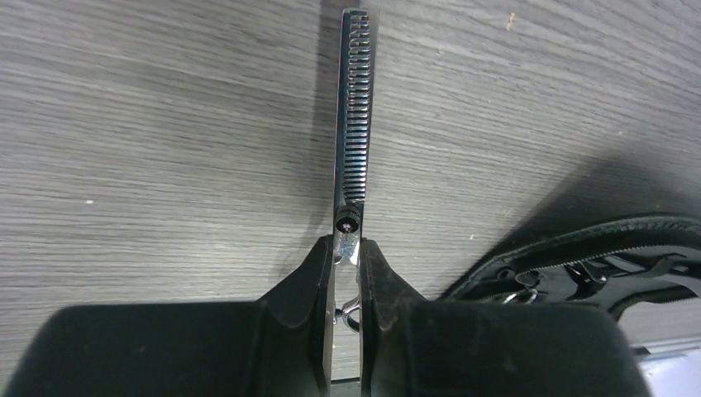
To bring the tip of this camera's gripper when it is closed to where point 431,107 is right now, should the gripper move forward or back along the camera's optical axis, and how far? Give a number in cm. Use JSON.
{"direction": "back", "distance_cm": 1.8}

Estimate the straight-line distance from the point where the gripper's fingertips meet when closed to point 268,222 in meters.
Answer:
0.033

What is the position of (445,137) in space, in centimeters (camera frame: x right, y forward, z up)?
(3.8, 14.3, 2.5)

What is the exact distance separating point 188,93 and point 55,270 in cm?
9.5

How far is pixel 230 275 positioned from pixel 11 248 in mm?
79

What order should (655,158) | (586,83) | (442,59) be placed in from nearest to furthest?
(442,59), (586,83), (655,158)

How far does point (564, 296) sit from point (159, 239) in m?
0.270

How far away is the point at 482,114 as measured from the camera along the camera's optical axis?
0.459 feet

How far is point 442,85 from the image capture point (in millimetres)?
126

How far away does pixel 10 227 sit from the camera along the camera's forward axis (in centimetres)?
12.1

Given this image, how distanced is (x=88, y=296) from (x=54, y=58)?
106mm

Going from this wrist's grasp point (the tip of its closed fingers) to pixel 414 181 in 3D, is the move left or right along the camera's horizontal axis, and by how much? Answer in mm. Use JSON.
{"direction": "right", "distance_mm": 31}

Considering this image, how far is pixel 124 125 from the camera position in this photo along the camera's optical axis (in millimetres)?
107

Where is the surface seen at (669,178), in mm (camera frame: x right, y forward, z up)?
(189, 210, 12)

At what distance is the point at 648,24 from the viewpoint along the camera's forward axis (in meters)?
0.131

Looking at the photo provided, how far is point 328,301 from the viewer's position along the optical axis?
0.094 metres

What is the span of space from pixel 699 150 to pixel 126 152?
28.0 centimetres

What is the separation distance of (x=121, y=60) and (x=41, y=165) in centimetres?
4.5

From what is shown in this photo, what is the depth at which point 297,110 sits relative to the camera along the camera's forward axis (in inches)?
4.66

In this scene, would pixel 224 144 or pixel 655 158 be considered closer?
pixel 224 144

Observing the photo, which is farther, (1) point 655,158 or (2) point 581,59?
(1) point 655,158

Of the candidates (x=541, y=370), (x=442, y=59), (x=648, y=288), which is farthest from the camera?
(x=648, y=288)

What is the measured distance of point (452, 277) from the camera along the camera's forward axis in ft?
0.730

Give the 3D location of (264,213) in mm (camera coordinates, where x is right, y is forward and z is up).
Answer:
(-35, 146, -6)

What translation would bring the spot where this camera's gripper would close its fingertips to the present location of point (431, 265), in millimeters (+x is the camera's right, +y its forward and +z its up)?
(50, 58, -20)

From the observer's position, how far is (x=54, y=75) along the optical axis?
94 mm

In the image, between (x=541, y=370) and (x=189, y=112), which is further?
(x=189, y=112)
